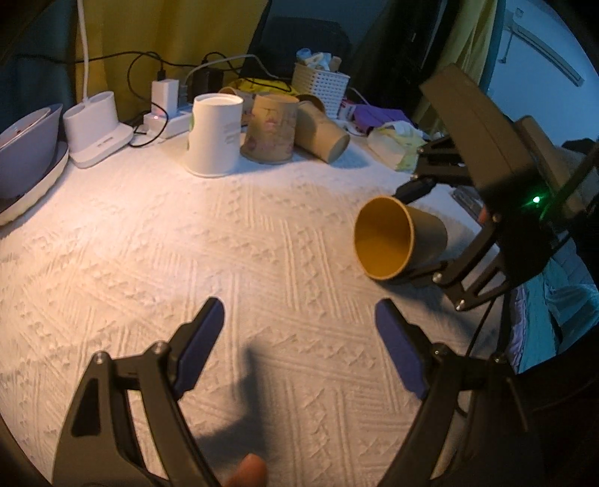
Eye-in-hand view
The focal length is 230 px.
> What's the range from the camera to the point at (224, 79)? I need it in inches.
13.4
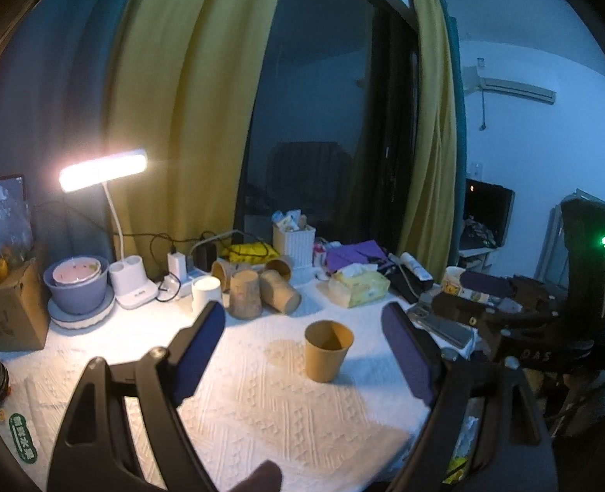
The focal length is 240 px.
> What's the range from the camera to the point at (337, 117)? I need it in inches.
39.4
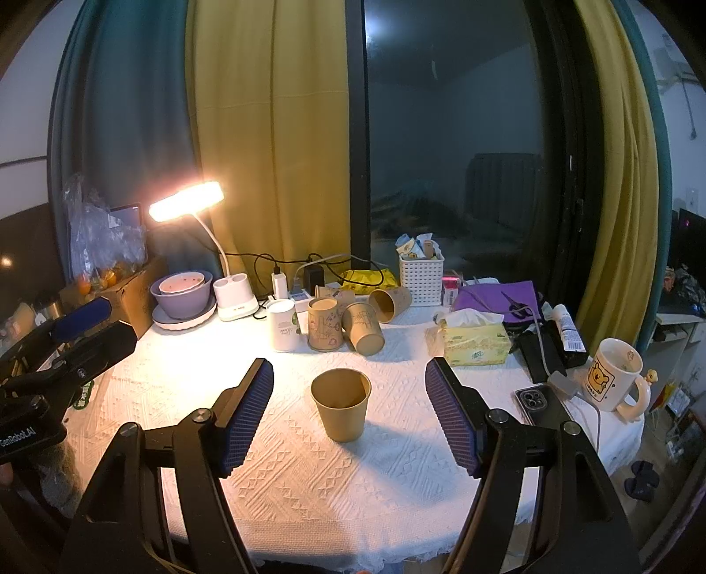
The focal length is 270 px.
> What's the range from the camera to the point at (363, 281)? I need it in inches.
24.7
